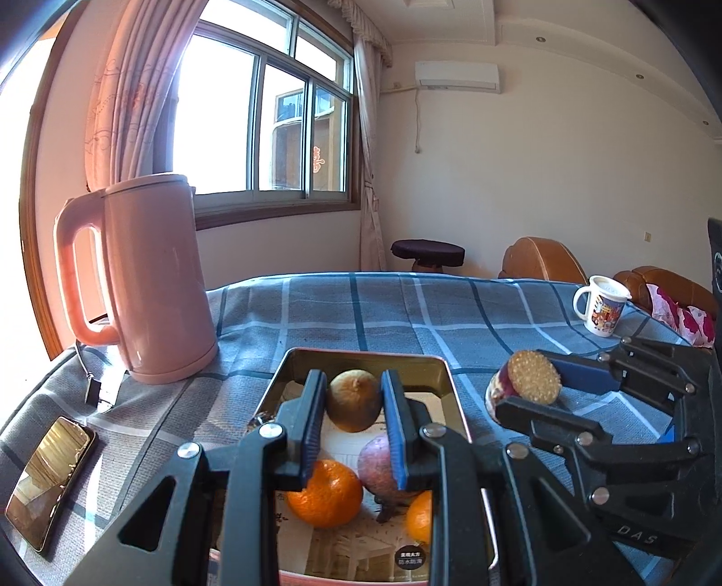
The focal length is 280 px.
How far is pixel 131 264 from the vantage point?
0.690 ft

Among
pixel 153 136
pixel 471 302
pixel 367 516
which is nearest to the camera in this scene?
pixel 367 516

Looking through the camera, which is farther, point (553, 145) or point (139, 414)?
point (553, 145)

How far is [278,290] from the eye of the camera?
0.40 m

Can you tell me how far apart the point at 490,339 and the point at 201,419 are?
0.38 m

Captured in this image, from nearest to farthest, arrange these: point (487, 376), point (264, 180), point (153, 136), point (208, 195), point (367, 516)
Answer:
point (367, 516) → point (487, 376) → point (153, 136) → point (208, 195) → point (264, 180)

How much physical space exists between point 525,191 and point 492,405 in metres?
2.54

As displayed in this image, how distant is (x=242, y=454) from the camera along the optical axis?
0.07 meters

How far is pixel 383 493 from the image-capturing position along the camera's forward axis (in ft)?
0.43

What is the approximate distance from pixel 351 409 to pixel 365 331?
26.4 centimetres

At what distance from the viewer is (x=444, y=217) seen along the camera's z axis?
232.8 cm

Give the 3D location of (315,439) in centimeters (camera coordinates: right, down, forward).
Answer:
(-1.3, 4.4, 8.4)

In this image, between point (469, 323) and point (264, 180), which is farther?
point (264, 180)

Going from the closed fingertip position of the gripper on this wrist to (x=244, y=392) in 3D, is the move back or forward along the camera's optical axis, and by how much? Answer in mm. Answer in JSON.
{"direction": "forward", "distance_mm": 124}

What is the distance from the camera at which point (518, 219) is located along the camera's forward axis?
2035 mm

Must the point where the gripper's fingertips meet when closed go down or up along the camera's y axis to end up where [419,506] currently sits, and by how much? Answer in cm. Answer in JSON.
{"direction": "down", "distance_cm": 7.9}

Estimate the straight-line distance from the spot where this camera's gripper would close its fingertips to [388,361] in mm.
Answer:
121

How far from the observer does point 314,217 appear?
1764 mm

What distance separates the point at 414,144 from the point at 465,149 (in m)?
0.48

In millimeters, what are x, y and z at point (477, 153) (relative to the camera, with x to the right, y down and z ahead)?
(1099, -1377, 1983)

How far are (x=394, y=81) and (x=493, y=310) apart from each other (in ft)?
8.86

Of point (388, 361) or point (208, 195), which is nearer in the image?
point (388, 361)

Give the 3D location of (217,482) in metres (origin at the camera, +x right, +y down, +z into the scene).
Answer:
(-0.039, 0.050, 0.061)

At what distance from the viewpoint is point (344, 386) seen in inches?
4.30

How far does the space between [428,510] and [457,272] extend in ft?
8.31

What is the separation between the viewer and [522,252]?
4.841 feet

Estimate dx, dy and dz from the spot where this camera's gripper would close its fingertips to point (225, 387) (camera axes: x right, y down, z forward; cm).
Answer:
(-13.3, 4.8, 12.9)
